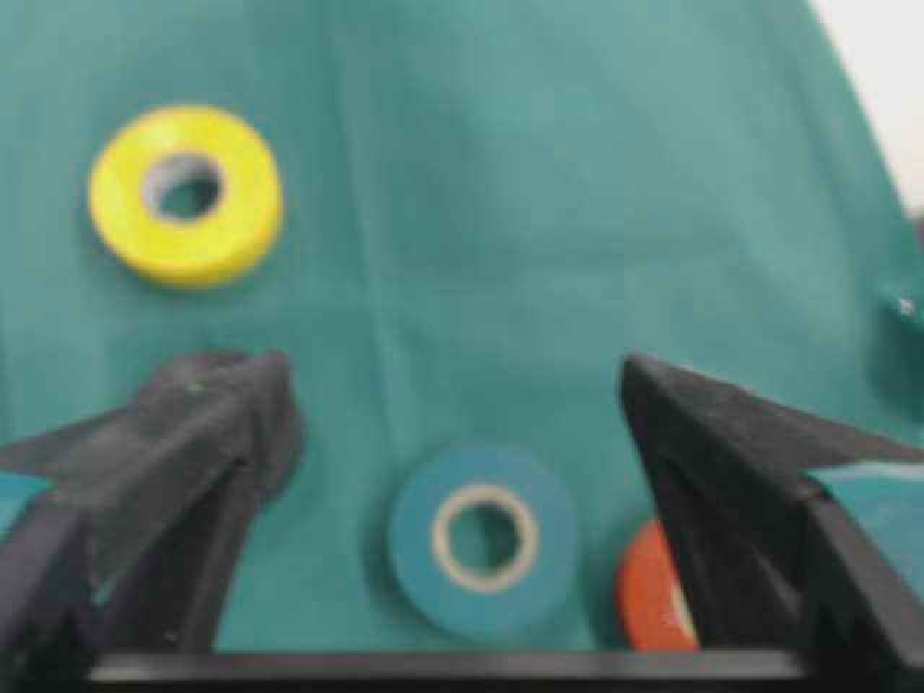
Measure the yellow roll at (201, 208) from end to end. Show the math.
Real size: about 8.0 cm
Edge pixels: (123, 130), (256, 263)
Apparent size = sqrt((256 - 123)^2 + (263 - 130)^2) = 188 px
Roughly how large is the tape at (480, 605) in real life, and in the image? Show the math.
Real size: about 7.0 cm
Edge pixels: (417, 474), (552, 609)
Apparent size = sqrt((552 - 417)^2 + (609 - 474)^2) = 191 px
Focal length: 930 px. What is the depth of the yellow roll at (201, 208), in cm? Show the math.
Distance = focal length * real size / apparent size = 930 * 8.0 / 188 = 39.6 cm
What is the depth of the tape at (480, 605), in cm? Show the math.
Distance = focal length * real size / apparent size = 930 * 7.0 / 191 = 34.1 cm
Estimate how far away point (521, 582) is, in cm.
34.5
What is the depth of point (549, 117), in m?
0.424
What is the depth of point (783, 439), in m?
0.115
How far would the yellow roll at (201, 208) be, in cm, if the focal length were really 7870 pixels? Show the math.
Distance = focal length * real size / apparent size = 7870 * 8.0 / 188 = 334.9 cm
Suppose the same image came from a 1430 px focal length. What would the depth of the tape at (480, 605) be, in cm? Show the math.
Distance = focal length * real size / apparent size = 1430 * 7.0 / 191 = 52.4 cm
